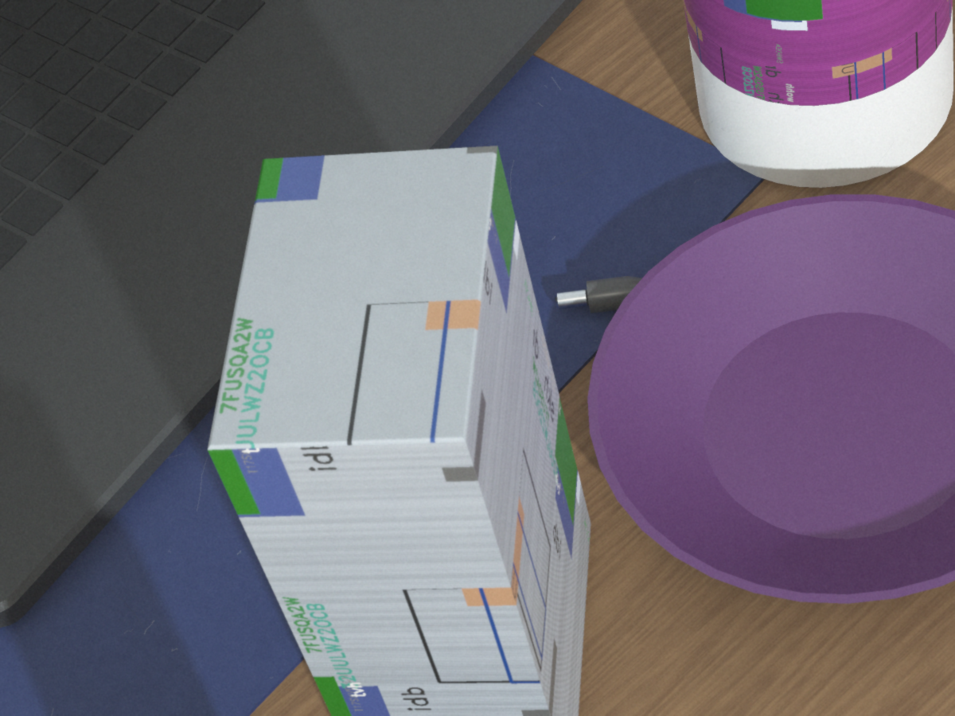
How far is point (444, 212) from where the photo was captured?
55.2 centimetres

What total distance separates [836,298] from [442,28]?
19.0 cm

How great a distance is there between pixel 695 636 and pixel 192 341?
201mm

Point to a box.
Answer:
(405, 438)

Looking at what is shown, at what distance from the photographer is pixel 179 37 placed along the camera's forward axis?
2.784 ft

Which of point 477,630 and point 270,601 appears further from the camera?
point 270,601

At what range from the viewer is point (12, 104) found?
841mm

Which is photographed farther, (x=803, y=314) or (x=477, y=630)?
(x=803, y=314)

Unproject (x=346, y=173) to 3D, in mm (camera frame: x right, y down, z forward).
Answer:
(-33, -46, 566)

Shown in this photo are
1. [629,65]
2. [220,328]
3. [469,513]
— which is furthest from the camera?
[629,65]

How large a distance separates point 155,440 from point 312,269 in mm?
202

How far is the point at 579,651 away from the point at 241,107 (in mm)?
262

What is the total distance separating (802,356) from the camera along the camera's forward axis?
0.720 metres

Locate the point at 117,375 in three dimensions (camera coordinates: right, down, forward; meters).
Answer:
(-0.120, 0.006, 0.753)

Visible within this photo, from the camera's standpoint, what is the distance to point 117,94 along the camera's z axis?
2.737 feet

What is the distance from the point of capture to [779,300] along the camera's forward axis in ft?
2.398

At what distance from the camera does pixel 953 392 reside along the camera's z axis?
2.302 feet

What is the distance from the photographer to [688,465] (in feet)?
2.291
